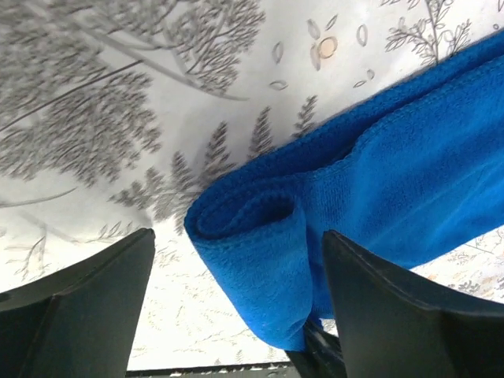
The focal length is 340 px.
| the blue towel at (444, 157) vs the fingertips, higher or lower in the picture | higher |
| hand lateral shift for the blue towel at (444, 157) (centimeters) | 10.3 right |
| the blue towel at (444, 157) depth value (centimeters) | 16.9 |
